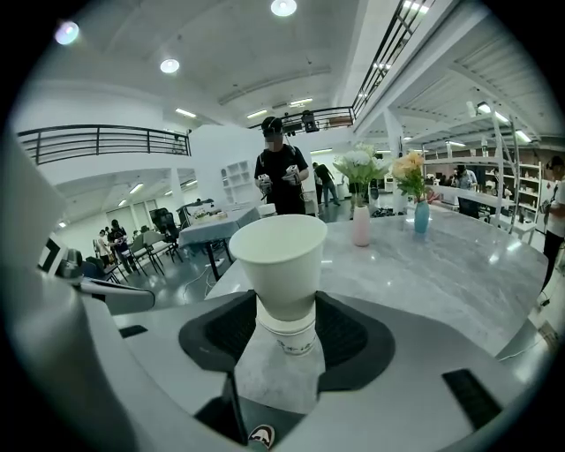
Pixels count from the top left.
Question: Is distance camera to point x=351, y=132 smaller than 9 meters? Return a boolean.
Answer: true

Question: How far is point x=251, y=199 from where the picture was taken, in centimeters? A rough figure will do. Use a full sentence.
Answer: The range from the camera to point x=251, y=199 is 368 centimeters.

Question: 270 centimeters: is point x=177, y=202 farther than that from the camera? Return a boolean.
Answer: true

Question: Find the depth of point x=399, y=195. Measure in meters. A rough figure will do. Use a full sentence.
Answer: Point x=399, y=195 lies at roughly 2.26 meters from the camera.

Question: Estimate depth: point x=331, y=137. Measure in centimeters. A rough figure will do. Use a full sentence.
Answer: The camera sees point x=331, y=137 at a depth of 410 centimeters.

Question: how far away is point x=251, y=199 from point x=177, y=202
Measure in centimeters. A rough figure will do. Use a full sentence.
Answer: The vector from point x=177, y=202 to point x=251, y=199 has a length of 237 centimeters.

